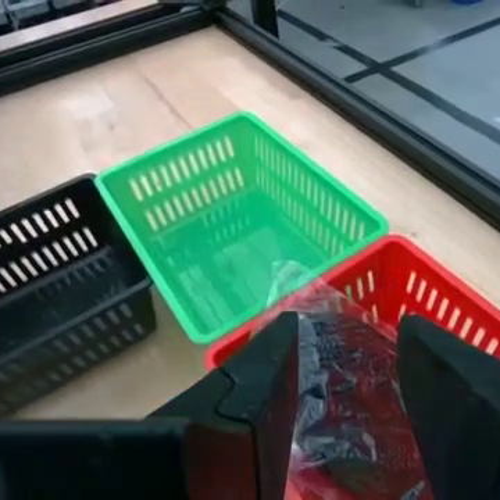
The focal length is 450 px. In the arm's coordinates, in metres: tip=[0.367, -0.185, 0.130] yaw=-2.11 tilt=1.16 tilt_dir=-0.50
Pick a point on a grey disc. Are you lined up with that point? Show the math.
Grey disc: at (335, 349)
Where the gripper would land if lowered vertically: (353, 451)
Offset right in the image ≈ -0.004 m
Offset up in the image ≈ 0.041 m
Image right, in the arm's axes = (cos(yaw), sin(yaw)) = (cos(-2.11), sin(-2.11)) = (-0.513, -0.858)
Image up, in the arm's axes = (-sin(yaw), cos(yaw)) = (0.858, -0.513)
Move = offset right × image right + offset up × image up = -0.004 × (-0.513, -0.858) + 0.041 × (0.858, -0.513) = (0.037, -0.018) m
Goal = tip + move = (0.367, -0.185) + (0.037, -0.018) = (0.404, -0.203) m
Distance to move = √(0.037² + (-0.018)²) = 0.041 m
Lined up (within 0.02 m)? 0.041 ≥ 0.02, so no
